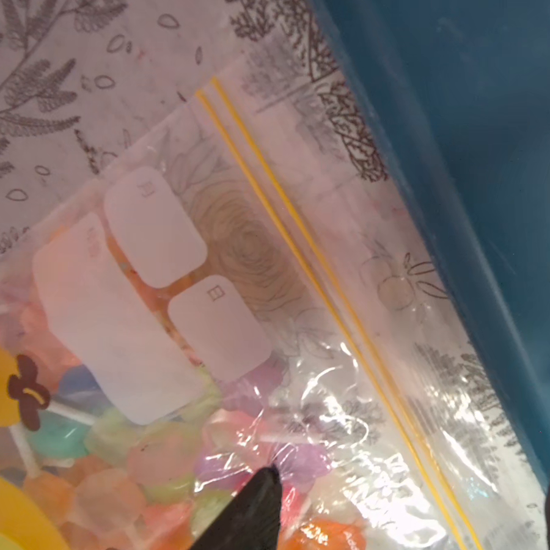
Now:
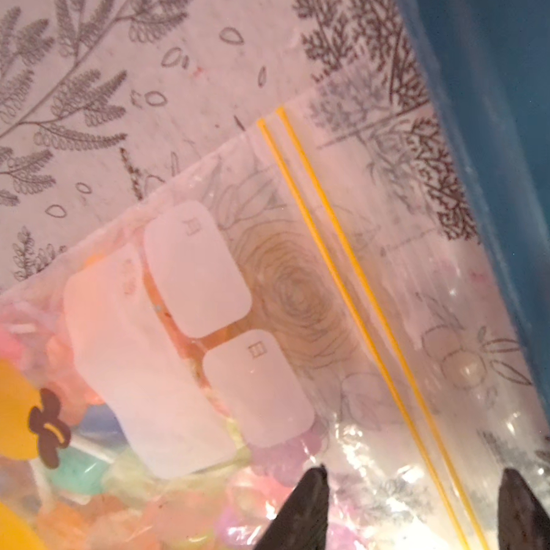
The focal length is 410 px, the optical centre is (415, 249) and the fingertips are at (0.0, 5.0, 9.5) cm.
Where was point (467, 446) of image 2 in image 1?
[406, 360]
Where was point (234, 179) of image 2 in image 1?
[182, 148]
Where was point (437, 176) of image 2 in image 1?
[356, 128]
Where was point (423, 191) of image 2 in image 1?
[345, 143]
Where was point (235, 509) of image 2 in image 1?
[211, 446]
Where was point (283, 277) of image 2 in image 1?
[234, 232]
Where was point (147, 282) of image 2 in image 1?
[111, 244]
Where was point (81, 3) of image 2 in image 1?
[27, 0]
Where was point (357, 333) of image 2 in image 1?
[302, 273]
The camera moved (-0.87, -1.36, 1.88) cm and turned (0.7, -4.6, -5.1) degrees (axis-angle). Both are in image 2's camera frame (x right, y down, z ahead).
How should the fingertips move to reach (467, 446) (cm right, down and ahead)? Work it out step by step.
Same point in image 1: (406, 360)
Lens distortion: small
Corrected for the turn = (406, 360) rotated by (-0.7, 4.6, 5.1) degrees = (429, 366)
Disparity in y = 366 - 446 = -80 px
Pixels from centre = 366 - 249 = 117 px
Depth = (focal length * move down - pixels from centre * move ahead) / disparity = (410 * (-1.36) - 117 * 1.88) / (-80) = (-557.6 - 219.96) / (-80) = -777.56 / (-80) = 9.7 cm
Right of the camera ≈ 1.2 cm
Down from the camera ≈ 4.4 cm
From the fingertips = (right, down, depth) - fingertips = (1.2, 4.4, 9.7) - (0.0, 5.0, 9.5) = (1.2, -0.6, 0.2) cm
Between the fingers? yes
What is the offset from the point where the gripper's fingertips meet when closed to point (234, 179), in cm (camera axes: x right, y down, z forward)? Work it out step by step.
Same point in image 1: (182, 148)
Lens distortion: small
Corrected for the turn = (182, 148) rotated by (-0.7, 4.6, 5.1) degrees = (233, 139)
Disparity in y = 139 - 179 = -40 px
Pixels from centre = 139 - 249 = -110 px
Depth = (focal length * move down - pixels from centre * move ahead) / disparity = (410 * (-1.36) - (-110) * 1.88) / (-40) = (-557.6 - (-206.8)) / (-40) = -350.8 / (-40) = 8.8 cm
Right of the camera = (x - centre x) * depth / focal length = (234 - 415) * 8.8 / 410 = -3.9 cm
Down from the camera = (y - centre y) * depth / focal length = (179 - 249) * 8.8 / 410 = -1.5 cm
From the fingertips = (right, down, depth) - fingertips = (-3.9, -1.5, 8.8) - (0.0, 5.0, 9.5) = (-3.9, -6.5, -0.7) cm
Between the fingers? no
